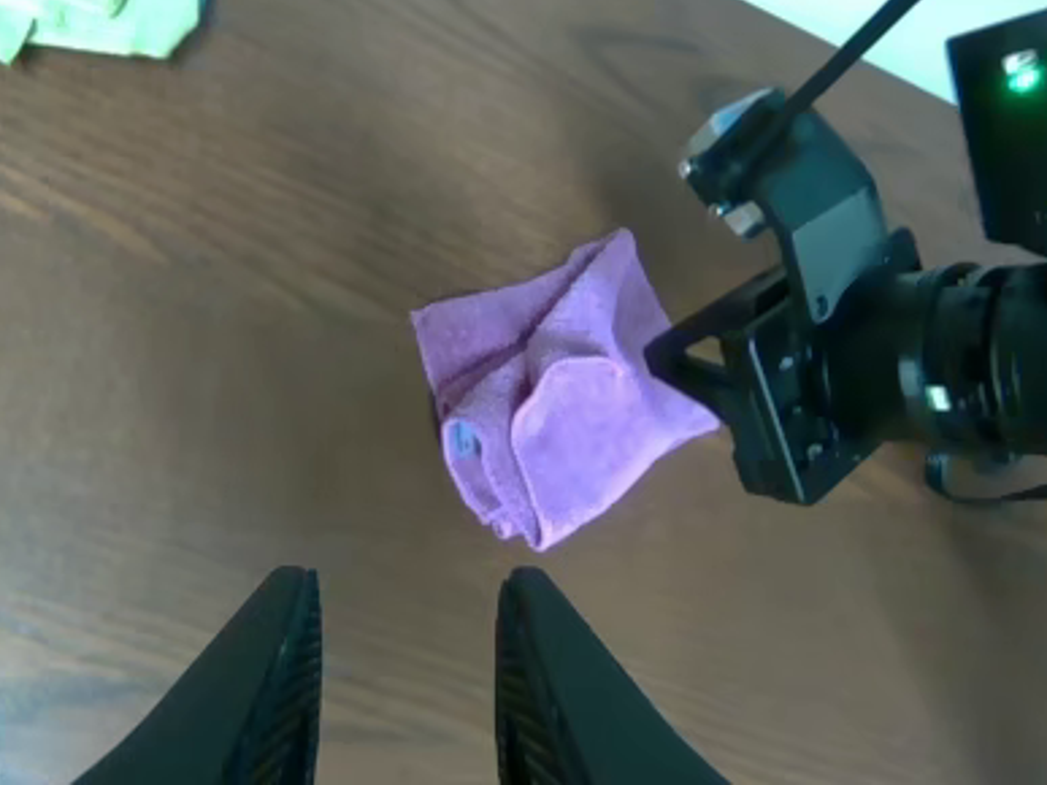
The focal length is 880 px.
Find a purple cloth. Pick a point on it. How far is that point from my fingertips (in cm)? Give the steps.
Where the fingertips would meet: at (393, 610), depth ≈ 9.5 cm
Purple cloth: at (561, 418), depth ≈ 44.4 cm
Forward = object depth − fingertip depth = 44.4 − 9.5 = 34.9 cm
Right of the fingertips ≈ 8.1 cm
Down from the fingertips ≈ 2.6 cm
Total distance = √(forward² + right² + down²) = √(34.9² + 8.1² + 2.6²) = 35.9 cm
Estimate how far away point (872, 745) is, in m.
0.478
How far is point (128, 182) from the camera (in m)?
0.442
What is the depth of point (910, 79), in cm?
70.2
